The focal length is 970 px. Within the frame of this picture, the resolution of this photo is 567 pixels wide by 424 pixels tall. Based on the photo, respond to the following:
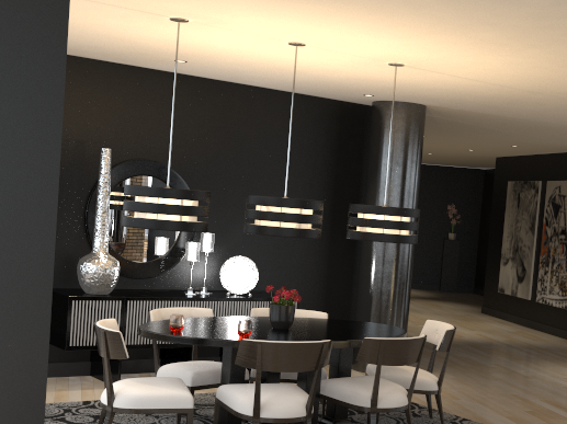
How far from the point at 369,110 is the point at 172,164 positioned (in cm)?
236

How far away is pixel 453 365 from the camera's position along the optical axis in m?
10.5

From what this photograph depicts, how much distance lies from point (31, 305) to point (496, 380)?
24.8 ft

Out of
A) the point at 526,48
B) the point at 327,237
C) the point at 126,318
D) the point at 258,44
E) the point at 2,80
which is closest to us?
the point at 2,80

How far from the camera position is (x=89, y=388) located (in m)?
8.01

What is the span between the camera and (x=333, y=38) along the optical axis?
6.40 m

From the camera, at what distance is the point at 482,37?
19.3 ft

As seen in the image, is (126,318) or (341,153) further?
(341,153)

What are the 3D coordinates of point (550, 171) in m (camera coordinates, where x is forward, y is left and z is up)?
(14.66, -4.09, 0.62)

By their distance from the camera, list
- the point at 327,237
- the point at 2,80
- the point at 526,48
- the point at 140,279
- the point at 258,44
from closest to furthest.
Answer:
1. the point at 2,80
2. the point at 526,48
3. the point at 258,44
4. the point at 140,279
5. the point at 327,237

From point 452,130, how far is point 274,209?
6302 millimetres

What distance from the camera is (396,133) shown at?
9598 mm

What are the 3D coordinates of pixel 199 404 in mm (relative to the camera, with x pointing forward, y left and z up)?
(7561, 658, -1511)

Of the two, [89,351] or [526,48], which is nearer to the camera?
[526,48]

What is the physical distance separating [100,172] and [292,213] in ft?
7.42

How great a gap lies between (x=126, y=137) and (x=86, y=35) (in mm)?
1565

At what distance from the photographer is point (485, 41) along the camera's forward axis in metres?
5.97

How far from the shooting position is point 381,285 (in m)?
9.62

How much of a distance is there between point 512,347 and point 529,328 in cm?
262

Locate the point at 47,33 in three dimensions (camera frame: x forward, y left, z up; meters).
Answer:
(2.89, 0.67, 0.51)

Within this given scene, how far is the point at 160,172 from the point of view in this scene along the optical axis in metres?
8.85

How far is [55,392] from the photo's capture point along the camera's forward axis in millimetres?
7759

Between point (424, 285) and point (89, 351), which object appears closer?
point (89, 351)
